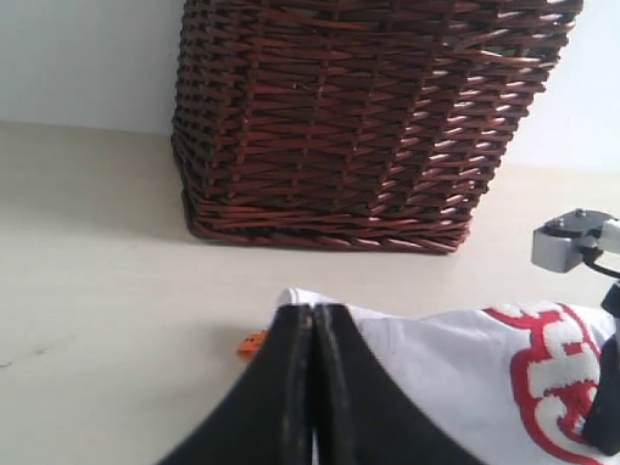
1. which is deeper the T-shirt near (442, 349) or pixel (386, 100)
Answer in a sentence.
Pixel (386, 100) sits farther back.
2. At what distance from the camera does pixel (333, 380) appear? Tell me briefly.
8.9 cm.
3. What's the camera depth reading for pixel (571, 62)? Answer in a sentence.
I'd estimate 77.4 cm.
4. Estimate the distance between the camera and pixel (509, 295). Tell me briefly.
About 55.2 cm.
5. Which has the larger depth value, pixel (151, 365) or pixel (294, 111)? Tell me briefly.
Probably pixel (294, 111).
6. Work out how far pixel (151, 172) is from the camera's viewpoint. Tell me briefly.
59.9 cm or so.
